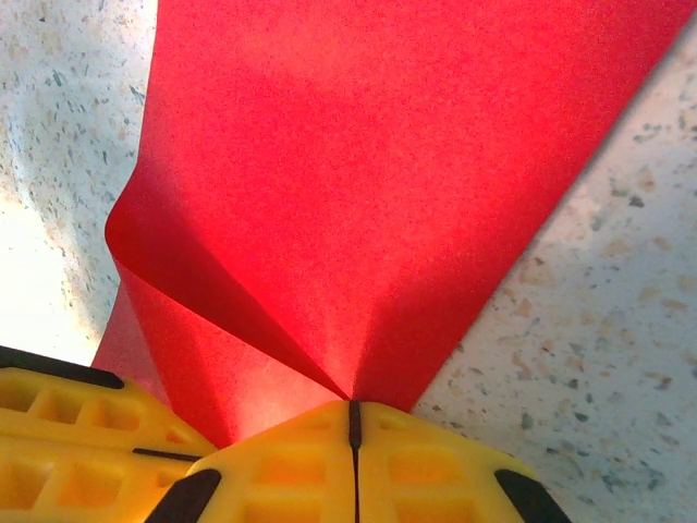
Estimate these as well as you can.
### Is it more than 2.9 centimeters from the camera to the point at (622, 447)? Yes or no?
yes

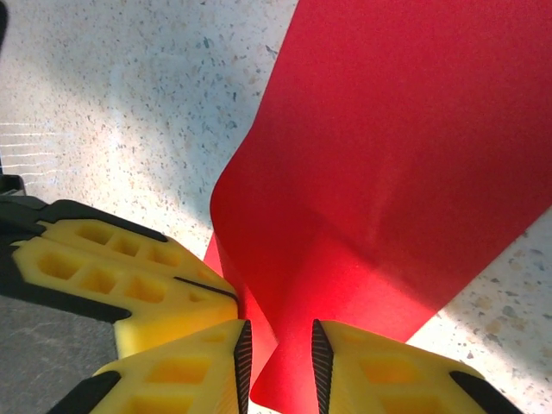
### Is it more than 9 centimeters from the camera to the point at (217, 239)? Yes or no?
yes

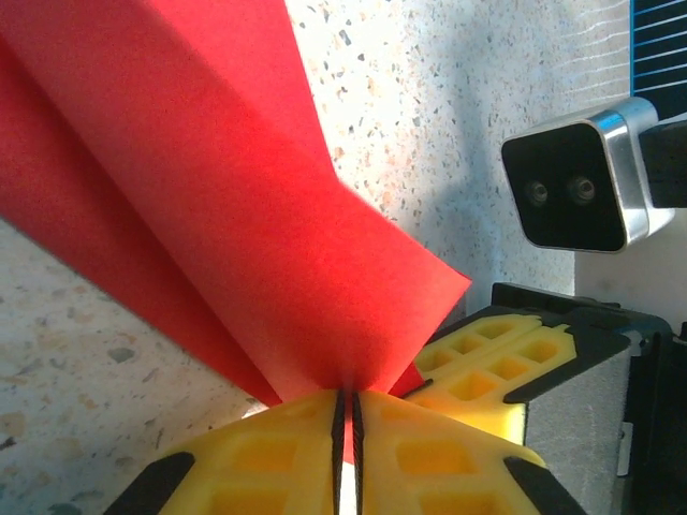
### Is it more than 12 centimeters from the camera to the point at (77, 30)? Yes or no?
no

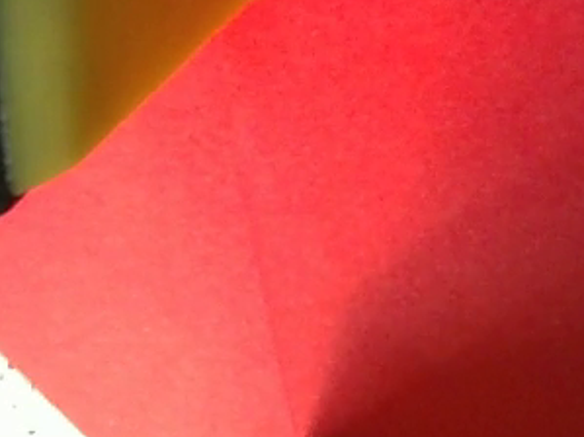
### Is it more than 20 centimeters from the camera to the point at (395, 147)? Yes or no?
no

